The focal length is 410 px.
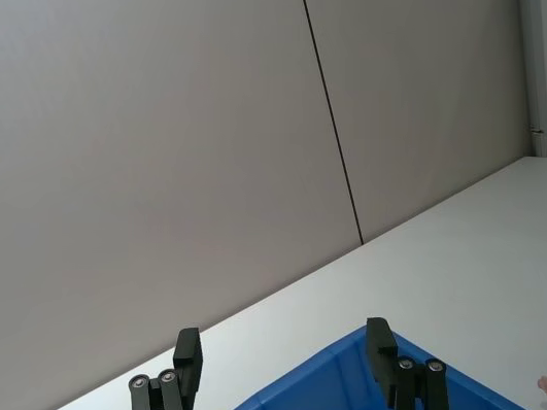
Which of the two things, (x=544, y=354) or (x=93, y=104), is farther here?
(x=93, y=104)

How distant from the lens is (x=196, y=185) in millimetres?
512

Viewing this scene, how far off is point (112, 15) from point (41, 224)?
243 millimetres

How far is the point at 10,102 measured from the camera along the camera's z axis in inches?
16.17

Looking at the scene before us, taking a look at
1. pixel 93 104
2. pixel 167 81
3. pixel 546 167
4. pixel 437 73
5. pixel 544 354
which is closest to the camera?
pixel 544 354

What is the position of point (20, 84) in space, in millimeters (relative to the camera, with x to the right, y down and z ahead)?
(-265, -126, 412)

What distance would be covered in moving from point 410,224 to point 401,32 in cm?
29.7

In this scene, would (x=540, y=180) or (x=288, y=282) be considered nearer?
(x=288, y=282)

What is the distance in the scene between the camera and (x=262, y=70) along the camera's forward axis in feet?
1.734

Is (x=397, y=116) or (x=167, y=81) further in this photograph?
(x=397, y=116)

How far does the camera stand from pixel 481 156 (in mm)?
735

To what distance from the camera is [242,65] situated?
0.516 meters

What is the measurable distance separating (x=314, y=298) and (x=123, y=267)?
0.810 feet

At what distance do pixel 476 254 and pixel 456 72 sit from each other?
0.314m

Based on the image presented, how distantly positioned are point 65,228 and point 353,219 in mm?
404

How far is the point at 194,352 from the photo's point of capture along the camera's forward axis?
6.32 inches

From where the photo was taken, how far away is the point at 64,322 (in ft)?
1.504

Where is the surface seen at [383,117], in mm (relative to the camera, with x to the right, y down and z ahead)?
(169, -134, 626)

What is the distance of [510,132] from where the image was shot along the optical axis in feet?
2.477

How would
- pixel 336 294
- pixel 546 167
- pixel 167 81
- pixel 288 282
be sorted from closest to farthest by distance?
pixel 167 81, pixel 336 294, pixel 288 282, pixel 546 167

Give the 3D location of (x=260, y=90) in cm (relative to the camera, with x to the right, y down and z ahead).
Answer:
(-1.8, -15.1, 53.1)

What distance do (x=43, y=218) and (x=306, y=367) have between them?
0.318 metres

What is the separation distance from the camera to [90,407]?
0.445 meters
